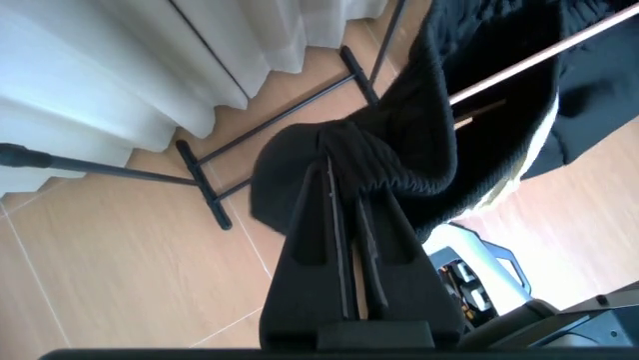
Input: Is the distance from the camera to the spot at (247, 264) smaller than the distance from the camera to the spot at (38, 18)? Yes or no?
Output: no
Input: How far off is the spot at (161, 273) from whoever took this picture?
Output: 1.30 m
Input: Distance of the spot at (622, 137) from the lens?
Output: 1.27 m
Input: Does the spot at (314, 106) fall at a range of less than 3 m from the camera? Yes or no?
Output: yes
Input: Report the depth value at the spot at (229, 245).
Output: 1.30 m
